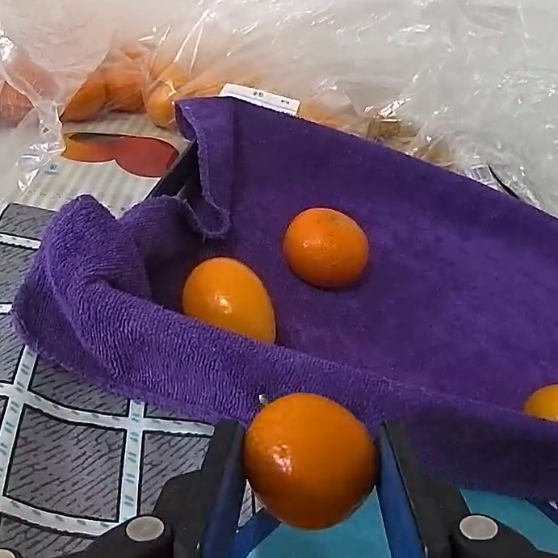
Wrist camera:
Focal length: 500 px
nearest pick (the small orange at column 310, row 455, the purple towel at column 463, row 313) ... the small orange
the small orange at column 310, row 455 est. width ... 3 centimetres
